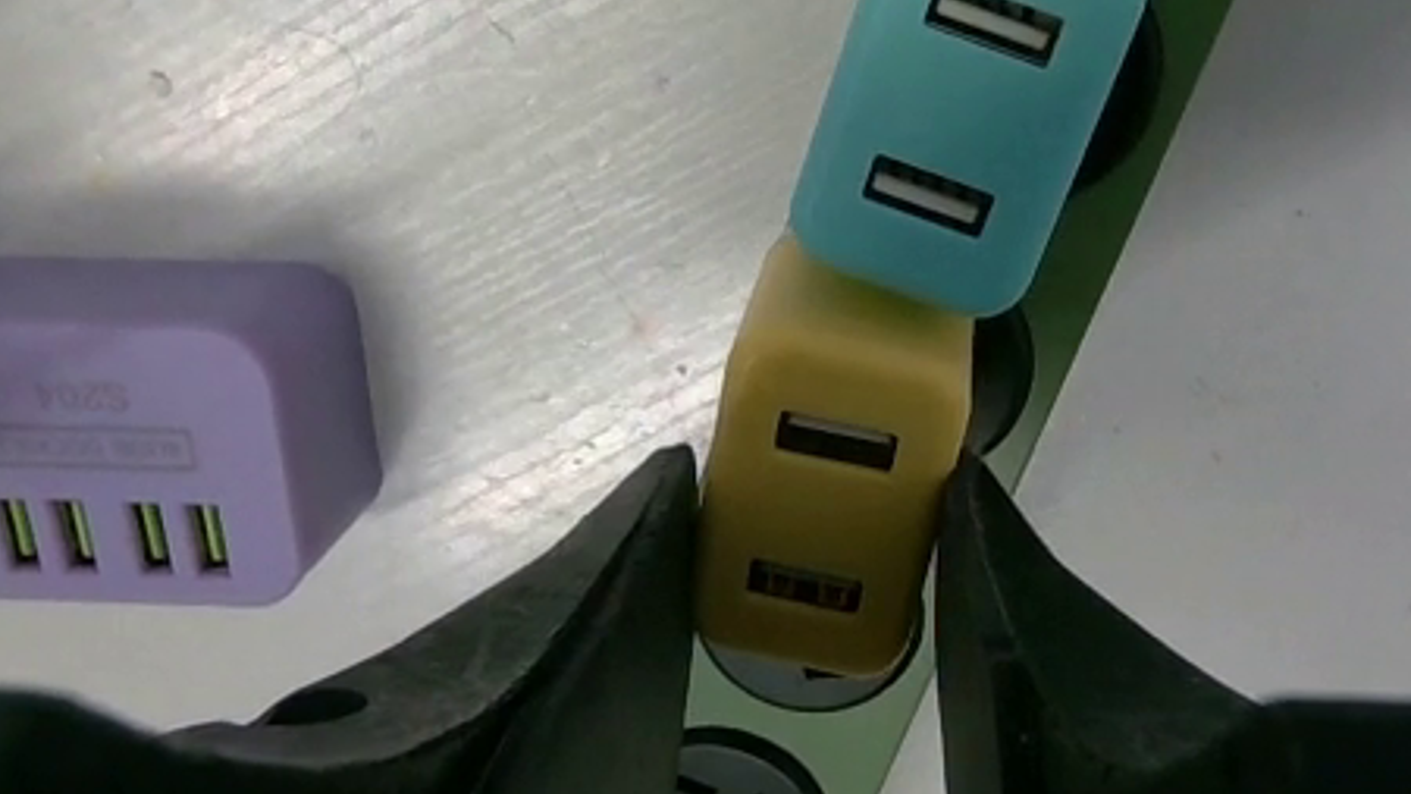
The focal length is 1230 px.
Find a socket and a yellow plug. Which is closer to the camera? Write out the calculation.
Socket: pixel (148, 431), depth ≈ 17.2 cm
Yellow plug: pixel (845, 412), depth ≈ 13.0 cm
Comparison: 13.0 < 17.2
Closer: yellow plug
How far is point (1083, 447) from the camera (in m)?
0.205
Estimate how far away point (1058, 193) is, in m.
0.131
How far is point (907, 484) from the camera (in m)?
0.132
